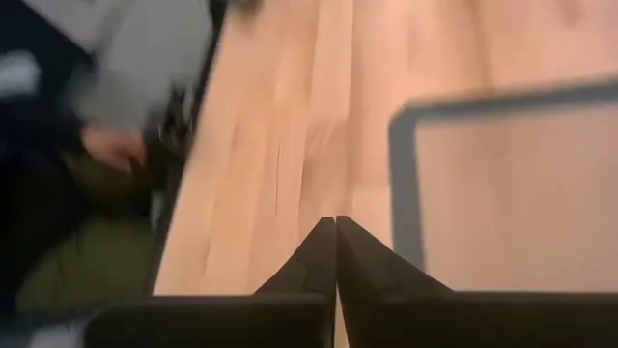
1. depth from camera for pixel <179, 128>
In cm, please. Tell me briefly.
Estimated at 35cm.
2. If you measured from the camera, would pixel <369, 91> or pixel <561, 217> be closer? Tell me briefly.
Pixel <561, 217>, by the look of it.
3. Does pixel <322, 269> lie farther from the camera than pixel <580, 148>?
No.
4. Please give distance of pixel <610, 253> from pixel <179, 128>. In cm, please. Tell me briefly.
40cm or so.
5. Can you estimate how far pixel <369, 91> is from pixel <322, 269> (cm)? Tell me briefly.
Approximately 28cm.
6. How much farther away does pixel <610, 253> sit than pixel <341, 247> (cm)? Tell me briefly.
Approximately 13cm.
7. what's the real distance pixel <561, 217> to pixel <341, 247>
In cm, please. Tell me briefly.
Roughly 24cm.
